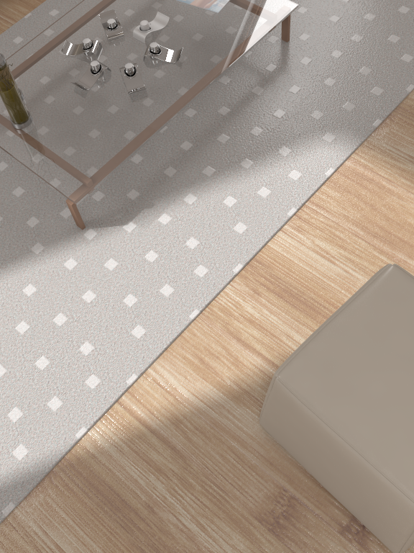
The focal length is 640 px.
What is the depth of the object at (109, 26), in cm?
245.1
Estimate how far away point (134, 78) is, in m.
2.26
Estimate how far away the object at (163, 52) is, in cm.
233.8
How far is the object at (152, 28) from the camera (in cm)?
241.8
